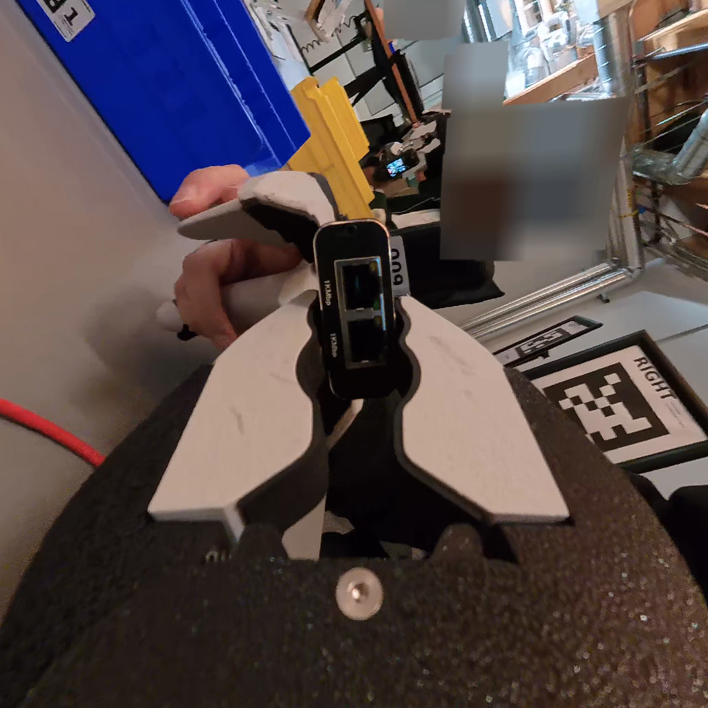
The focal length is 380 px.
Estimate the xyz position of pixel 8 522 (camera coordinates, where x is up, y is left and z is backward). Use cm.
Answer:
(-6.3, 13.1, -15.4)

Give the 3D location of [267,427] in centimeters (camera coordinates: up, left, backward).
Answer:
(-1.4, 1.7, -7.8)

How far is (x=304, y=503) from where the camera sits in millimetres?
74

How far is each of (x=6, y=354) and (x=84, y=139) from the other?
17.3 cm

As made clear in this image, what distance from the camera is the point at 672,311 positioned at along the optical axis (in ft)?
10.732

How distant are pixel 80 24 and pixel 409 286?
28.0cm

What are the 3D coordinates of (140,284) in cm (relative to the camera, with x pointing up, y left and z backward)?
(4.8, 14.2, -25.8)

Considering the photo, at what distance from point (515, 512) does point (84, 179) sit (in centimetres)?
30.5

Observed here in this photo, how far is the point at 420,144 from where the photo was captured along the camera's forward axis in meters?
1.016

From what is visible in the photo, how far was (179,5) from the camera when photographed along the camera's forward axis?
0.753ft

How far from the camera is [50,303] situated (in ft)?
0.650

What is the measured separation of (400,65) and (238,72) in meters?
2.531

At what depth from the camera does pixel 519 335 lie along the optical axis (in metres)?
4.126

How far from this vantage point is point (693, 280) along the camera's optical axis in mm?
3396

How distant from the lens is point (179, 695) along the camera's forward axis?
1.73 inches

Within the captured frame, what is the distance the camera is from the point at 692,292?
3323mm

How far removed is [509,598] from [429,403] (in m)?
0.039

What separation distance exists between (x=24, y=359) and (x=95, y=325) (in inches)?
1.68
